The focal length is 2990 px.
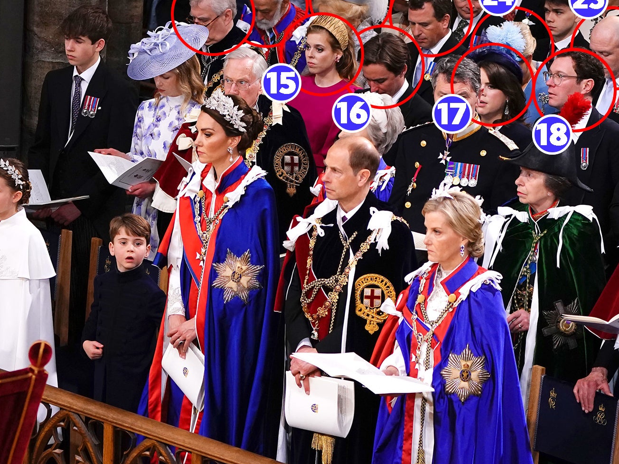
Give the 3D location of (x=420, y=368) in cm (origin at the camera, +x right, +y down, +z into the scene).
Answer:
(41, 50, 1106)

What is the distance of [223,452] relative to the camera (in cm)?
1055

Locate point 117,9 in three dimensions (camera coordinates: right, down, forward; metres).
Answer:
(-1.26, -1.46, 19.64)

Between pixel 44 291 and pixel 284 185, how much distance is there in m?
1.34

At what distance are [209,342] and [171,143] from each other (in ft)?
9.42

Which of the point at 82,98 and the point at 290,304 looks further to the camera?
the point at 82,98

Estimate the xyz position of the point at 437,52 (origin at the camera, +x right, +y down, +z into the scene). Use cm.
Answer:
(72, -101, 1692)

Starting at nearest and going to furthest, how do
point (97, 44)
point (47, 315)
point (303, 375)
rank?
point (303, 375) < point (47, 315) < point (97, 44)

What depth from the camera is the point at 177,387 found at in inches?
515

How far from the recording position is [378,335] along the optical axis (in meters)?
11.7

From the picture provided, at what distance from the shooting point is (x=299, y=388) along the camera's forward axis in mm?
11436

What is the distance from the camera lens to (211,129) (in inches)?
492

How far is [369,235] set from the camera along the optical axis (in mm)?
11710

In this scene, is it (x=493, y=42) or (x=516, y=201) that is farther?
(x=493, y=42)

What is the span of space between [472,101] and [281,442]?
2.23 meters

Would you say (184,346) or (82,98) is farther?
(82,98)

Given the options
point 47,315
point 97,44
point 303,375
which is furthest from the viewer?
point 97,44

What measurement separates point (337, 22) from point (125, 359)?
2.68 m

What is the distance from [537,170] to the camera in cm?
1267

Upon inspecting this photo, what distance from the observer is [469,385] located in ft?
35.8

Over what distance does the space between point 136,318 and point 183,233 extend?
0.62 meters

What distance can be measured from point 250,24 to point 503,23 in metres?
1.51

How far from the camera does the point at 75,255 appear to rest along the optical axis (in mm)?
16212
